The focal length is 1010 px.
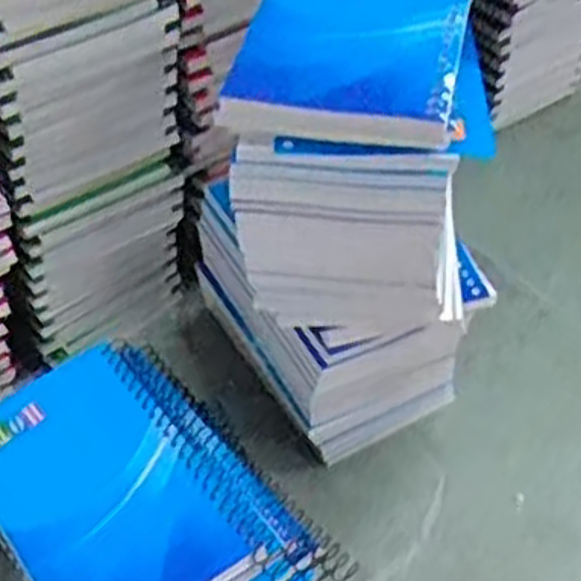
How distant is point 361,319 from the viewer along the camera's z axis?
443 millimetres

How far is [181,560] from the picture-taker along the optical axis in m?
0.38

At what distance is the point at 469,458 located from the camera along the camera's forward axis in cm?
50.5

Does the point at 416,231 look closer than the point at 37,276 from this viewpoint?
Yes

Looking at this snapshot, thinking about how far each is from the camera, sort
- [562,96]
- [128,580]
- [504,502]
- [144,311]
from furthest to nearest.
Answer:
[562,96]
[144,311]
[504,502]
[128,580]

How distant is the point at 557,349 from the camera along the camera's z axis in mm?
556

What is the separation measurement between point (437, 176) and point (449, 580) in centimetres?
19.8

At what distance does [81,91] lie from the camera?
468 millimetres

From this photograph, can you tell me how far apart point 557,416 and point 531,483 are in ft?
0.14

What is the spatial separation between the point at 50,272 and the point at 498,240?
0.870ft

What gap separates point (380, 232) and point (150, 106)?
0.16m

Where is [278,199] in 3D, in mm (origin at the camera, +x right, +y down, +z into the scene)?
(-4, -34, 384)

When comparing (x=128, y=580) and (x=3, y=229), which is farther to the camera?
(x=3, y=229)

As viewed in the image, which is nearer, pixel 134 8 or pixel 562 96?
pixel 134 8

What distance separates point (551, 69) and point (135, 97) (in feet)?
1.04

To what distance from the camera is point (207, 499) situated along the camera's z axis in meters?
0.40

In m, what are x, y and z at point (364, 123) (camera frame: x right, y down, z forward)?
(0.026, -0.058, 0.357)

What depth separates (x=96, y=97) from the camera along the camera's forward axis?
18.67 inches

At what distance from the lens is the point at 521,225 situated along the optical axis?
2.005 feet

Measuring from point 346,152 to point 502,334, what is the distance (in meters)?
0.23

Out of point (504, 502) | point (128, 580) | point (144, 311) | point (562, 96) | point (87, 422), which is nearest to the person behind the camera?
point (128, 580)

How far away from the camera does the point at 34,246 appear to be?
0.50 meters

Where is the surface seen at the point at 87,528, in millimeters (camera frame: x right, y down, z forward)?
(-81, 95, 398)
